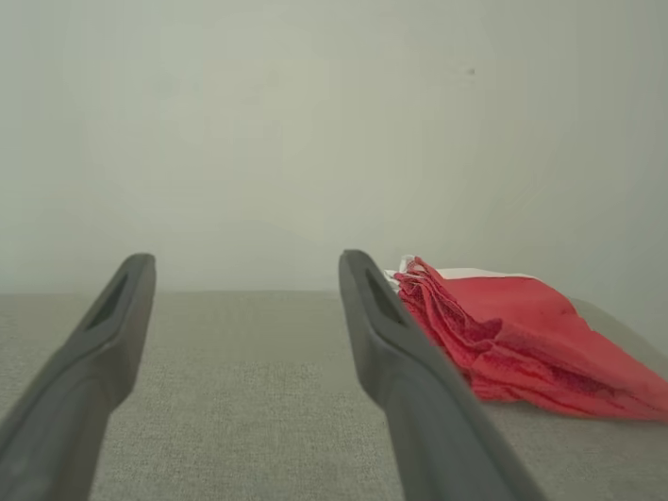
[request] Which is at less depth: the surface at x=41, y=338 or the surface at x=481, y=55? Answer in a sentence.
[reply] That would be the surface at x=41, y=338.
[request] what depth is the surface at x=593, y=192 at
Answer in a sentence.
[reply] Its depth is about 63.3 cm.
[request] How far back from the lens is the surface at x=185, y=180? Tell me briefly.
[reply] About 55.7 cm.
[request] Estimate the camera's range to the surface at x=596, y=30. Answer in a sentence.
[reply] I'd estimate 57.0 cm.
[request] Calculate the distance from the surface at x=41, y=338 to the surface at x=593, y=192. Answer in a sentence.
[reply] It's about 65.3 cm.
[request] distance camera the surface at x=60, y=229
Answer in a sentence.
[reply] It's 55.5 cm away.
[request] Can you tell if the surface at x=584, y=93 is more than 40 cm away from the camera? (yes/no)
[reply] yes
